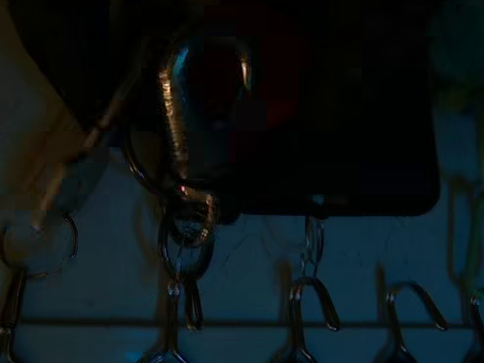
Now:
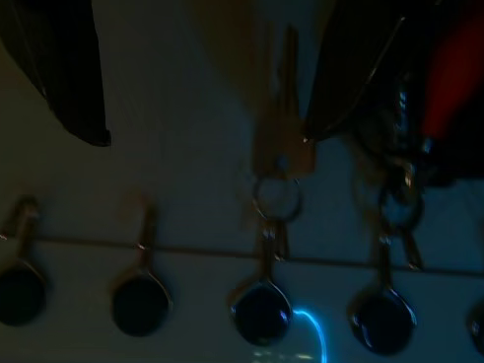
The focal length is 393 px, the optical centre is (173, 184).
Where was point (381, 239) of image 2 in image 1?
[170, 289]
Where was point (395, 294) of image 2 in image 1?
[180, 357]
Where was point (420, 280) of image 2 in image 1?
[211, 337]
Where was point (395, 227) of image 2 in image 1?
[181, 274]
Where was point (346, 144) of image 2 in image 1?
[123, 170]
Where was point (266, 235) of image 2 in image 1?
[13, 290]
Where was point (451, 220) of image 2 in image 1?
[245, 263]
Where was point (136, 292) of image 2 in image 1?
out of view
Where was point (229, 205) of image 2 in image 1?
out of view
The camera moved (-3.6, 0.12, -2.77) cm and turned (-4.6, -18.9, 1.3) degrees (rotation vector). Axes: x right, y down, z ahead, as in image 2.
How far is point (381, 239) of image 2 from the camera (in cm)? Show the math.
Same point in image 1: (170, 289)
Lens distortion: small
Without the rotation = (170, 289) rotated by (4.6, 18.9, -1.3) degrees = (305, 259)
Disparity in x = 305 − 381 = -76 px
Pixels from centre = 305 − 173 = 132 px
Depth = (focal length × move right − pixels from centre × move ahead) / disparity = (393 × (-3.6) − 132 × (-2.77)) / (-76) = (-1414.8 − (-365.64)) / (-76) = -1049.16 / (-76) = 13.8 cm
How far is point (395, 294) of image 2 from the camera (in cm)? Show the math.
Same point in image 1: (180, 357)
Lens distortion: small
Without the rotation = (180, 357) rotated by (4.6, 18.9, -1.3) degrees = (317, 328)
Disparity in x = 317 − 395 = -78 px
Pixels from centre = 317 − 173 = 144 px
Depth = (focal length × move right − pixels from centre × move ahead) / disparity = (393 × (-3.6) − 144 × (-2.77)) / (-78) = (-1414.8 − (-398.88)) / (-78) = -1015.92 / (-78) = 13.0 cm
